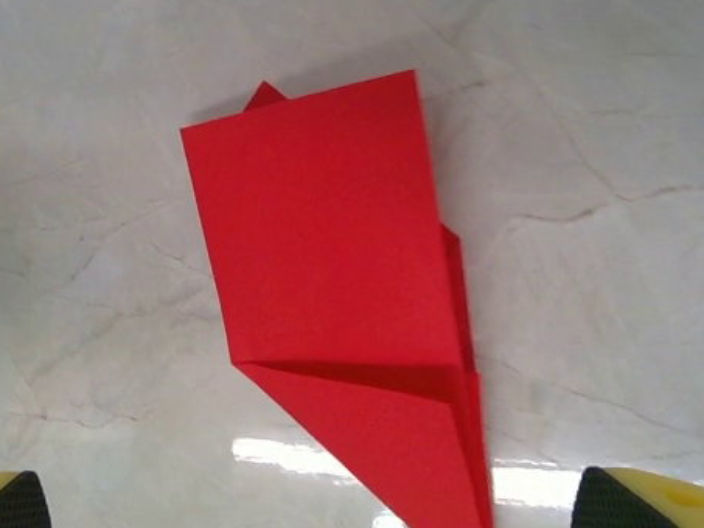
Range to the paper plane near (339, 300)? I need it in mm. Use a full sentence.
Answer: From the lens, the paper plane near (339, 300) is about 217 mm away.
Which one is closer up, the spot at pixel (286, 418) or the spot at pixel (547, 247)? Use a full sentence.
Answer: Between the spot at pixel (286, 418) and the spot at pixel (547, 247), the lens is nearest to the spot at pixel (547, 247).
Is it the case that the spot at pixel (154, 176) is closer to the camera than the spot at pixel (689, 38)? (yes/no)
Answer: No.
